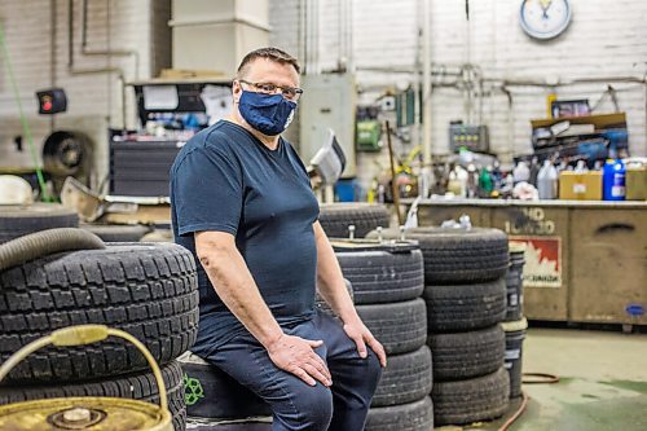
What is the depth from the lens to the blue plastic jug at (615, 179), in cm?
635.5
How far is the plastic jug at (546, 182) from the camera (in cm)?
662.9
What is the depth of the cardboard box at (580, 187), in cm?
640.6
